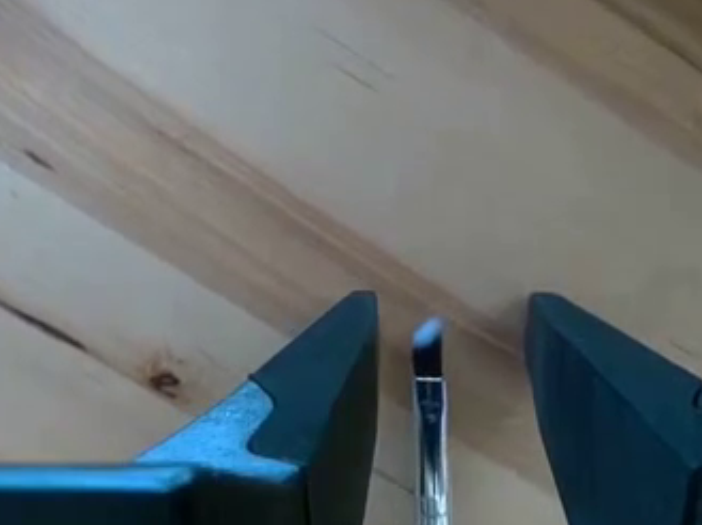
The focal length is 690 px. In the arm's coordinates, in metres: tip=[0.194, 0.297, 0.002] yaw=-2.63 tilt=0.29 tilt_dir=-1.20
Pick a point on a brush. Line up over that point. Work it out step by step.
Brush: at (427, 344)
Spot straight below the gripper: (466, 331)
Error right in the image ≈ -0.005 m
Error up in the image ≈ -0.002 m
Image right, in the arm's axes = (cos(yaw), sin(yaw)) = (cos(-2.63), sin(-2.63)) = (-0.872, -0.490)
Image up, in the arm's axes = (-sin(yaw), cos(yaw)) = (0.490, -0.872)
Move = error right × image right + error up × image up = -0.005 × (-0.872, -0.490) + (-0.002) × (0.490, -0.872) = (0.003, 0.004) m
Target = tip + move = (0.194, 0.297) + (0.003, 0.004) = (0.197, 0.301) m
Distance to move = √(0.003² + 0.004²) = 0.005 m
Lined up before the move (within 0.02 m)? 0.005 < 0.02, so yes
